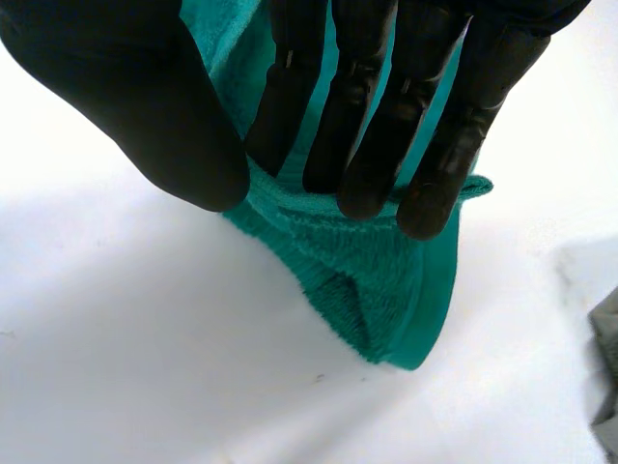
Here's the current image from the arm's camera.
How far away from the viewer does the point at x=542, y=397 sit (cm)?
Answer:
About 23.8 cm from the camera.
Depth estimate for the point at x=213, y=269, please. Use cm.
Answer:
The point at x=213, y=269 sits about 18.6 cm away.
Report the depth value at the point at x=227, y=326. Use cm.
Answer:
Somewhere near 18.0 cm.
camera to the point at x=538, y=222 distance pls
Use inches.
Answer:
11.3 in or so.
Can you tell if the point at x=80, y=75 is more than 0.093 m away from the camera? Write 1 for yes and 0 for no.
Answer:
0
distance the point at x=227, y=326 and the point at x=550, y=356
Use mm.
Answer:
Roughly 217 mm in a straight line.
